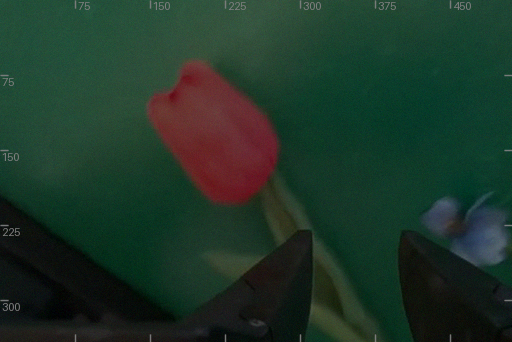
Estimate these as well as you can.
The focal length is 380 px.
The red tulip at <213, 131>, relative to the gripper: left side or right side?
left
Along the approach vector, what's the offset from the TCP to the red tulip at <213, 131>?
0.036 m
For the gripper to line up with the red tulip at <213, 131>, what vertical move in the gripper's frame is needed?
0.025 m up
